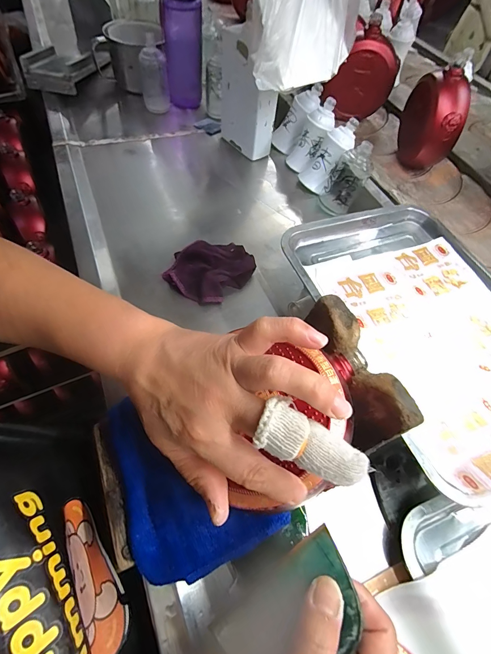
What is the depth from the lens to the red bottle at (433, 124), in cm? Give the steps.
Opposite edges: (455, 65), (411, 170)
Actual span across the view ≈ 19.8 cm
Span in pixels = √((455 - 411)² + (170 - 65)²) = 114 px
Focal length ≈ 320 px
Depth = focal length × actual span / span in pixels = 320 × 19.8 / 114 = 55.6 cm
